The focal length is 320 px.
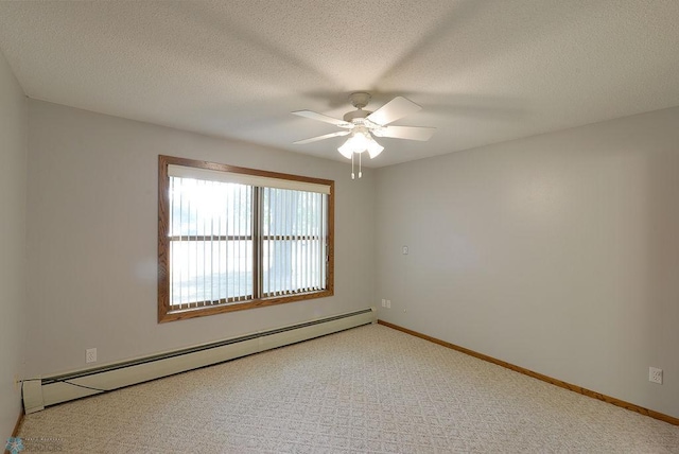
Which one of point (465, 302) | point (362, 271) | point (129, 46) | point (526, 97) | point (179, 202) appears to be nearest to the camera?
point (129, 46)

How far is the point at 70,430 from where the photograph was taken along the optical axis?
2.24 meters

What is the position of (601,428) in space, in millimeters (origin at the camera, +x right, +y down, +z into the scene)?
(1954, 1502, 2375)

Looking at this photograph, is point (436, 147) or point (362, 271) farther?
point (362, 271)

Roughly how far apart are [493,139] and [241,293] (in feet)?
10.9

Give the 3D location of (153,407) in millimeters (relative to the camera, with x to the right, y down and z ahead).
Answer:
(-1487, 1445, 2539)

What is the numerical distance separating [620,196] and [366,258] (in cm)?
309

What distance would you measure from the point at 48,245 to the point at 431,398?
3420mm

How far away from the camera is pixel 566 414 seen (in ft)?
8.36

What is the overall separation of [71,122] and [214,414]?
2.66 metres

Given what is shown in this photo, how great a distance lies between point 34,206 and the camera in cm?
251

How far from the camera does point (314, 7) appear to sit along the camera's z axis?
56.9 inches

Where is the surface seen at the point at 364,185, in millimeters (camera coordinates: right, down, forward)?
(389, -654, 4961)

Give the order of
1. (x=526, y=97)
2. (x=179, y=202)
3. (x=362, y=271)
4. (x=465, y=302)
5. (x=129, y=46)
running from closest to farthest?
(x=129, y=46) → (x=526, y=97) → (x=179, y=202) → (x=465, y=302) → (x=362, y=271)

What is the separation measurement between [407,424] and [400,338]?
1.95 m

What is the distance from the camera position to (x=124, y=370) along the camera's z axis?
2.82m

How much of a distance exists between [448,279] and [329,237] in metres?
1.68

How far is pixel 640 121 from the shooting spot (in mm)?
2641

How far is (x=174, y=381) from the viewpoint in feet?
9.84

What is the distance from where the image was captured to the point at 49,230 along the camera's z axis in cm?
257

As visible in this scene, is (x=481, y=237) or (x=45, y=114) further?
(x=481, y=237)

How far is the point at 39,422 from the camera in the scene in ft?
7.57
